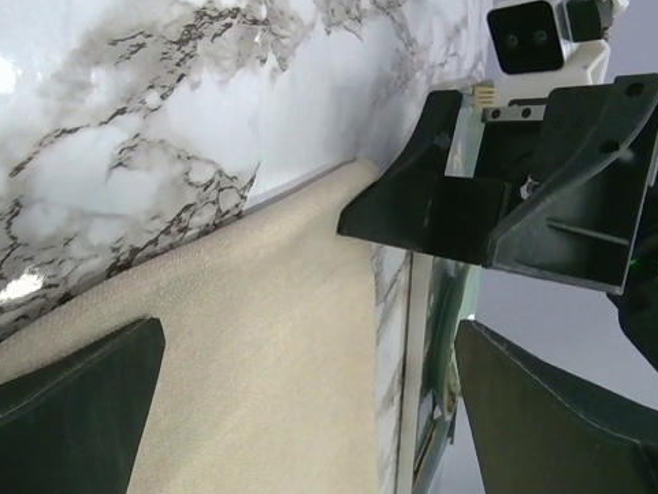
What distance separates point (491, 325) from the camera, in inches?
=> 32.3 inches.
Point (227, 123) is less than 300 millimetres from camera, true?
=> Yes.
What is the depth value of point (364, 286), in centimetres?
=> 31.6 centimetres.
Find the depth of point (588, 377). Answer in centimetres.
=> 78.0 centimetres.
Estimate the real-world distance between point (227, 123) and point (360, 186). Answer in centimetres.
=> 12.4 centimetres.
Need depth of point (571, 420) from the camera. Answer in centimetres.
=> 8.0 centimetres.
